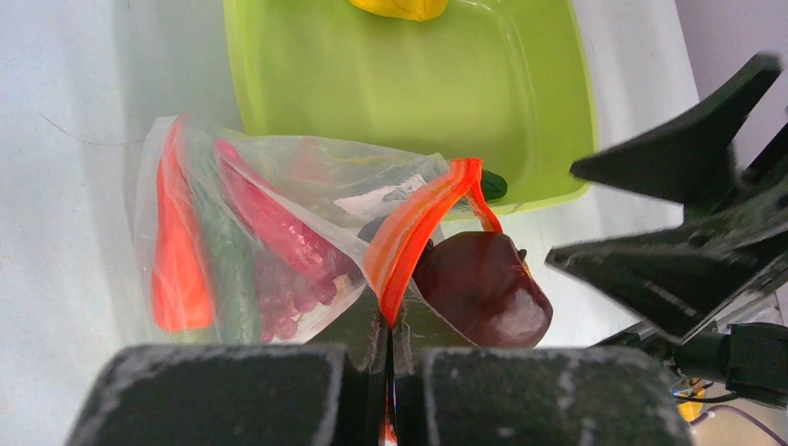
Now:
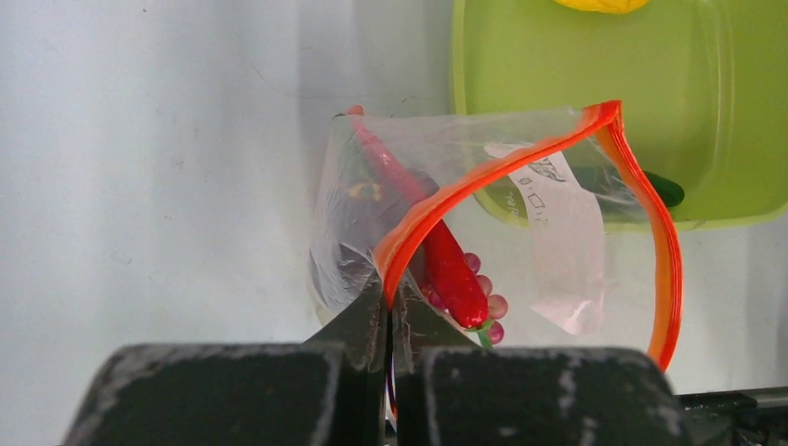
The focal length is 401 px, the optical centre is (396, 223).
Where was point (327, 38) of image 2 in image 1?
[132, 74]
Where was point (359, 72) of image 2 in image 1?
[181, 105]
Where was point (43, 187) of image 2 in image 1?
out of view
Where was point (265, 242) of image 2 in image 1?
[101, 326]
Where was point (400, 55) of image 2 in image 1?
[227, 81]
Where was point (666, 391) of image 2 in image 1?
on the gripper
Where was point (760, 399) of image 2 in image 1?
[640, 332]
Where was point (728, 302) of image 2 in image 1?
hidden
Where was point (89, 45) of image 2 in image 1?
out of view
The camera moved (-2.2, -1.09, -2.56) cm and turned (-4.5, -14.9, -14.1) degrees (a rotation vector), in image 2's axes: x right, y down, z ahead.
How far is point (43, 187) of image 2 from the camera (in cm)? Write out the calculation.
In image 1: out of view, so can't triangulate
Depth ≈ 31.8 cm
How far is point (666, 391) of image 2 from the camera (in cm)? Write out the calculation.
In image 1: it moves with the camera, so can't triangulate
Depth ≈ 3.2 cm
